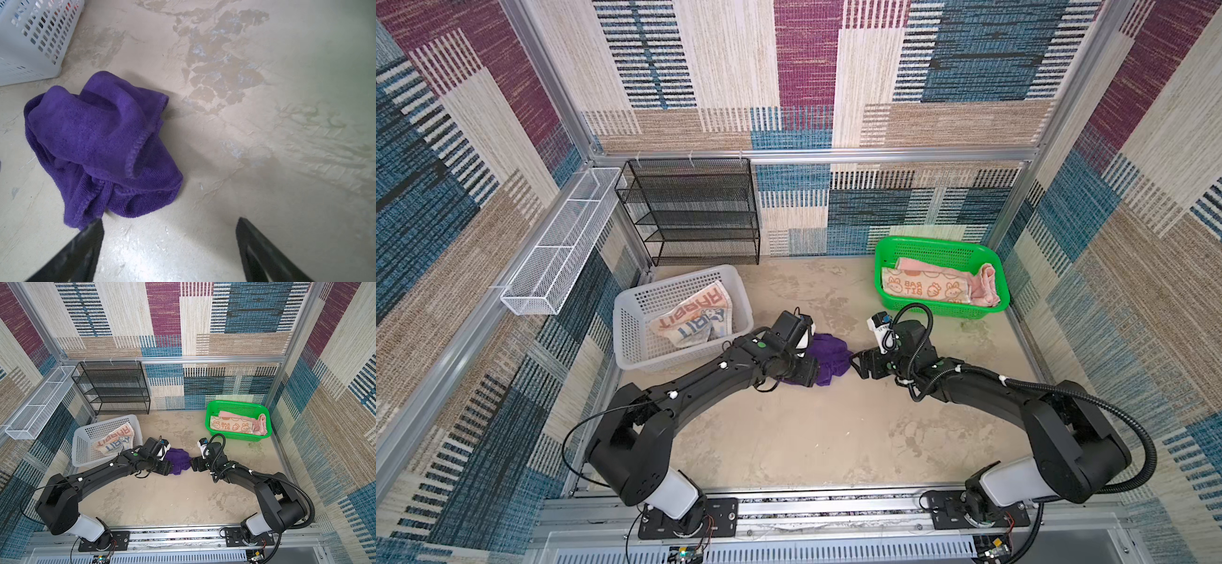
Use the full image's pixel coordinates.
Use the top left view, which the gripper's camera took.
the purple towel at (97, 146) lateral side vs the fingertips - Left.
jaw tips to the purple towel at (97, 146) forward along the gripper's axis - 1.7 inches.
